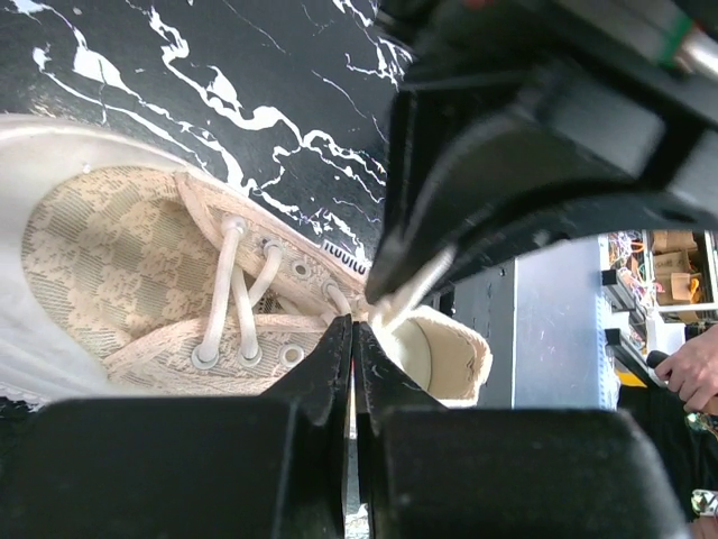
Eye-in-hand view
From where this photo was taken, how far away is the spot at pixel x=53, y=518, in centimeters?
2.9 centimeters.
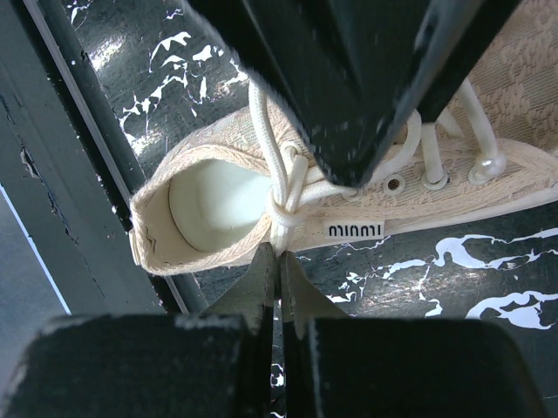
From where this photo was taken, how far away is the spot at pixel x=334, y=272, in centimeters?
21.5 centimeters.
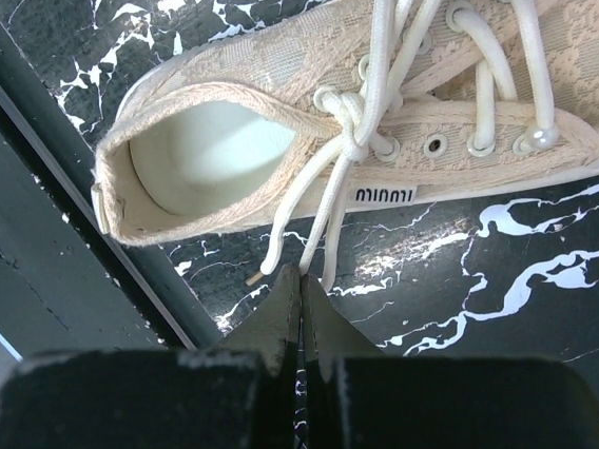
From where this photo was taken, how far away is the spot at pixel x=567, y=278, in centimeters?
20.7 centimeters.
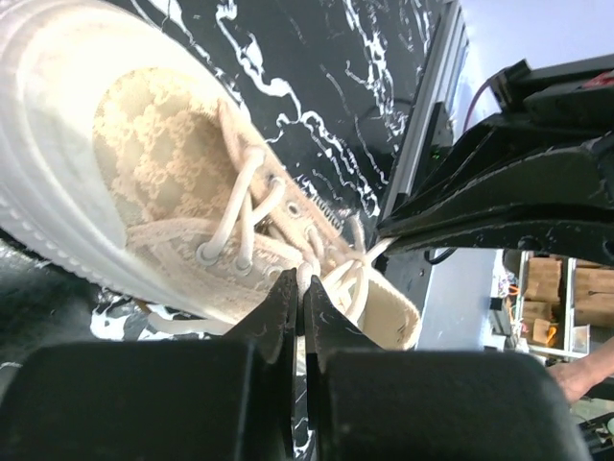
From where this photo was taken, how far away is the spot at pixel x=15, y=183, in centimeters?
10.5 centimeters.
